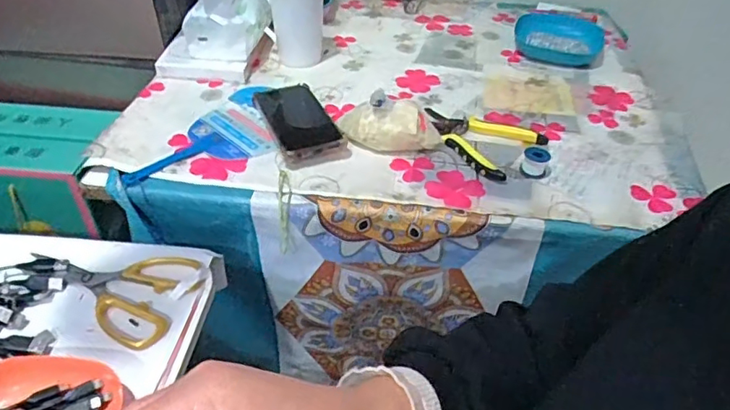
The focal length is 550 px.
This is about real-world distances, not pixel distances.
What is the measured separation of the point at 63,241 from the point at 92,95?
0.399 metres

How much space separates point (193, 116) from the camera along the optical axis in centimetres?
71.6

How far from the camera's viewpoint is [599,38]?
0.923 metres

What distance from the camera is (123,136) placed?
678 millimetres

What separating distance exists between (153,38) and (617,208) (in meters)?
0.669

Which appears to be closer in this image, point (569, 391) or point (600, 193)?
point (569, 391)

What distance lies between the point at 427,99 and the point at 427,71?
2.94 inches

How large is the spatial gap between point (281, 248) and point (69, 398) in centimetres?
27.6

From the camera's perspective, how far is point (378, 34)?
3.048 ft

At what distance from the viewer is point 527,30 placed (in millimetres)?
914

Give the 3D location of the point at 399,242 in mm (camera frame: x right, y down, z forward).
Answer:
(39, 43, 626)

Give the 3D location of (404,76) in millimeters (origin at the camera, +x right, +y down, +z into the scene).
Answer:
(58, -190, 813)

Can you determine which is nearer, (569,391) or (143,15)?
(569,391)

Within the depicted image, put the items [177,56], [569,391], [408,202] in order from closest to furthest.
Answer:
[569,391], [408,202], [177,56]

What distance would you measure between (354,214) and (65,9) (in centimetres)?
54.0

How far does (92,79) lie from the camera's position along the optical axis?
85.7cm

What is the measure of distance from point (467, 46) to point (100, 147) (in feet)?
1.873

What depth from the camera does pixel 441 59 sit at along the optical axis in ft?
2.804

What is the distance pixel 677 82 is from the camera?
1408 millimetres

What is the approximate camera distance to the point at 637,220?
1.940 ft

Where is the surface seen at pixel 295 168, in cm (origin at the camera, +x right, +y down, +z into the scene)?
(-8.1, -4.3, 64.5)

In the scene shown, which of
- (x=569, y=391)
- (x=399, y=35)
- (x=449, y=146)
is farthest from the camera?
(x=399, y=35)
